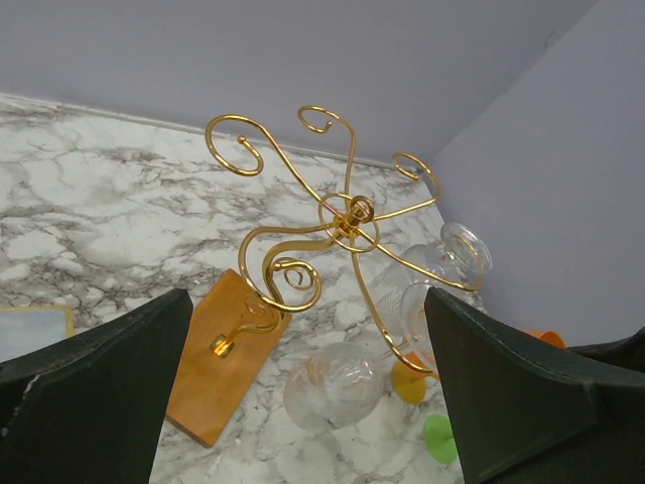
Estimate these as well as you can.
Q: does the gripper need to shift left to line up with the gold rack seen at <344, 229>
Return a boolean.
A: false
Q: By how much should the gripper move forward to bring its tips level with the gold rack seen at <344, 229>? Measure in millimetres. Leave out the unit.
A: 129
